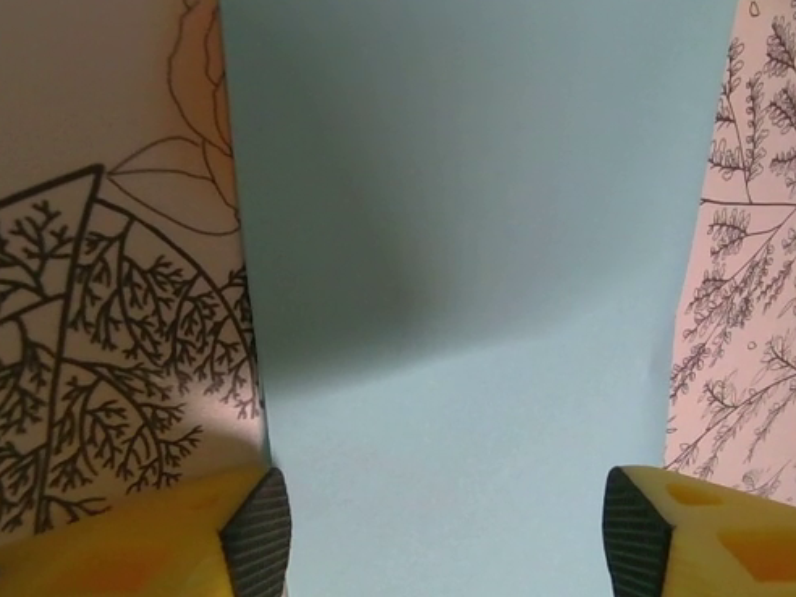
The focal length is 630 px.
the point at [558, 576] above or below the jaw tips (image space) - Below.
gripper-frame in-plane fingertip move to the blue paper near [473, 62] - 4 millimeters to the right; 59 millimeters up.
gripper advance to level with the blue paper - 24 millimeters.
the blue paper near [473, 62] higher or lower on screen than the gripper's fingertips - Higher.
